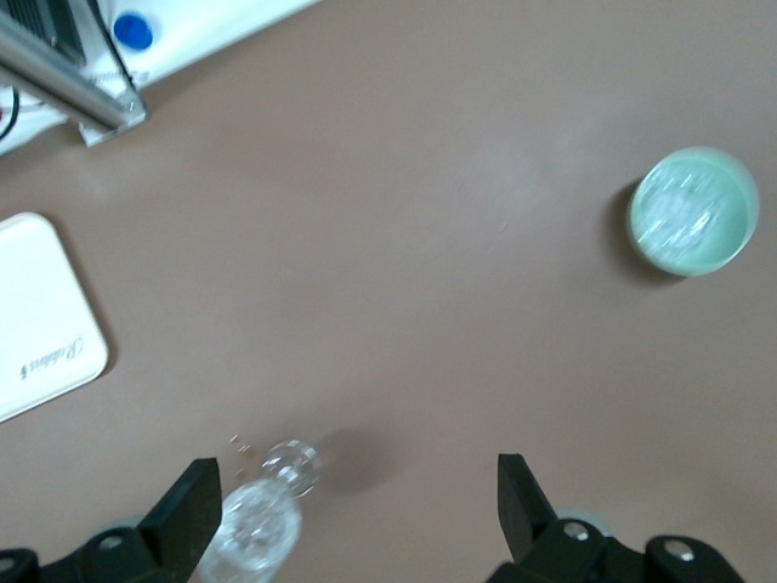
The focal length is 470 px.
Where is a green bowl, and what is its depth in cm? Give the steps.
Location: (692, 219)
Opposite edges: (650, 173), (740, 251)
Size in the image = sqrt((740 - 650)**2 + (251 - 173)**2) = 119 px
Actual size ~ 12.9 cm
Depth = focal length * actual size / size in the image = 470 * 12.9 / 119 = 50.9 cm
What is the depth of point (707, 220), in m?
0.538
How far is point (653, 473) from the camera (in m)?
0.570
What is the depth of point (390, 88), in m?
0.574
